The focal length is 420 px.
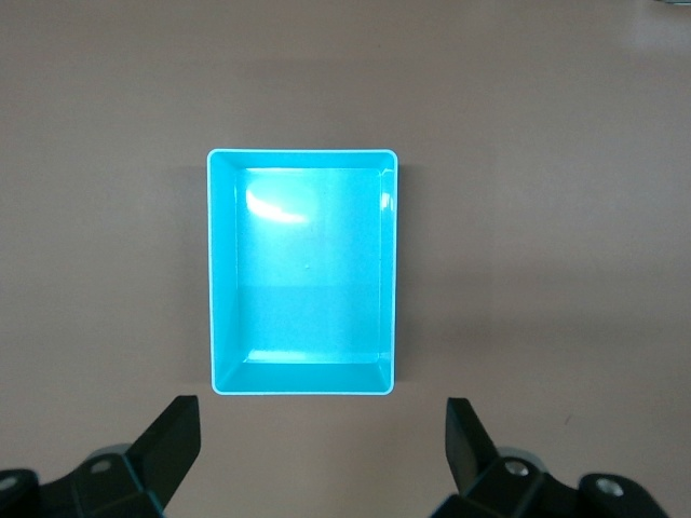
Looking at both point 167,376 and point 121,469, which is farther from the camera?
point 167,376

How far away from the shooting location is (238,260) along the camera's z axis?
637mm

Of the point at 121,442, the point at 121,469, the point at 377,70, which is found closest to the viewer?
the point at 121,469

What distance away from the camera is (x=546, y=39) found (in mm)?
619

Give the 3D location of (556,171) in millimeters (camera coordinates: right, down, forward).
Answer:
(318, -142, 636)

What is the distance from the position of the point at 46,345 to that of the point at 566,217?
828mm

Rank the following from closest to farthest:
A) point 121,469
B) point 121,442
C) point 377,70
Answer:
1. point 121,469
2. point 377,70
3. point 121,442

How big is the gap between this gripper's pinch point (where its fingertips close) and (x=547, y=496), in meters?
0.09

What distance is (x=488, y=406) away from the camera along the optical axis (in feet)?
2.19

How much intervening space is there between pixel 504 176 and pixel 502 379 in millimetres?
318

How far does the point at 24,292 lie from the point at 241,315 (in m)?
0.33

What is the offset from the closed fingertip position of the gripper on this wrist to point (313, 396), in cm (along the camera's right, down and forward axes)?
(-4.5, 14.8, 49.5)

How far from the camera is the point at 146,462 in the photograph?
0.380ft

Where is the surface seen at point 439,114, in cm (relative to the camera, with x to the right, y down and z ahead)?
(13.7, -22.3, 62.6)

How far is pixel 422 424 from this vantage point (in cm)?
66.7

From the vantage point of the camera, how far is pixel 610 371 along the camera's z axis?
0.67 m

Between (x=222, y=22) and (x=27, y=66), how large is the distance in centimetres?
29.2

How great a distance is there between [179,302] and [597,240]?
25.77 inches

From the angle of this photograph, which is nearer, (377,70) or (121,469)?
(121,469)

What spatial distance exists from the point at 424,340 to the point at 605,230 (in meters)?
0.33

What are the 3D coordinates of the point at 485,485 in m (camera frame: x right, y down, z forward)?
(0.034, 0.055, 0.103)

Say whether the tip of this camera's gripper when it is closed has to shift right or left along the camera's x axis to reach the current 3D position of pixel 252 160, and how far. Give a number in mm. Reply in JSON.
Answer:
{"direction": "left", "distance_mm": 123}

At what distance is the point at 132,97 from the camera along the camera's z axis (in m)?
0.61

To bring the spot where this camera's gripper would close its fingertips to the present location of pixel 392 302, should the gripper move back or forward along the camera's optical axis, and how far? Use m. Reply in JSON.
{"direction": "forward", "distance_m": 0.394}

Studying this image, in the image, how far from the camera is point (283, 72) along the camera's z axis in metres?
0.62

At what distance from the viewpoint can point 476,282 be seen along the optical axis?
0.65 meters

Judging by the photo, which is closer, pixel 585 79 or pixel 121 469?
pixel 121 469
